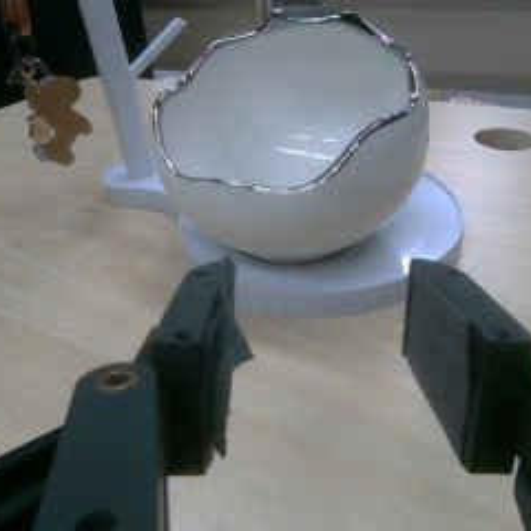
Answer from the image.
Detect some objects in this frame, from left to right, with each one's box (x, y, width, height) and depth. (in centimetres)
- brown bear keychain: [0, 0, 93, 166], 30.5 cm
- white ceramic bowl: [153, 11, 276, 250], 28.2 cm
- white round stand: [179, 175, 286, 141], 23.5 cm

